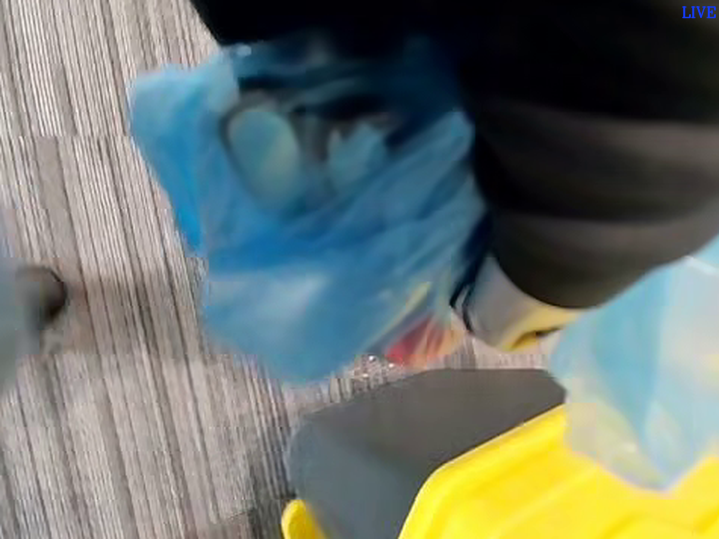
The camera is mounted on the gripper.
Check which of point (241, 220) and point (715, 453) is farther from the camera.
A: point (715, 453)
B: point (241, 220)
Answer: A
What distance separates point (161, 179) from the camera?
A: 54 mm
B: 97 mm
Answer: B
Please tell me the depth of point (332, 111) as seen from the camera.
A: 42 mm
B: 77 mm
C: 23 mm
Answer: B
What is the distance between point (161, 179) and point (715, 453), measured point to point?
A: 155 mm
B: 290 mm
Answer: A
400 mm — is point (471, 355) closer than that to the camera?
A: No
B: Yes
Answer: A
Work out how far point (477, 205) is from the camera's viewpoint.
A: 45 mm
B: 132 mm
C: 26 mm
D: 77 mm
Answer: D
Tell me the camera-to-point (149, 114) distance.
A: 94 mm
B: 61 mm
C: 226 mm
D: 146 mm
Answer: A
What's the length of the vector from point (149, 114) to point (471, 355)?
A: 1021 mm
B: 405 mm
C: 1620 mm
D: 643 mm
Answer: D
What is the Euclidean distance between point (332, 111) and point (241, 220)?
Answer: 25 mm
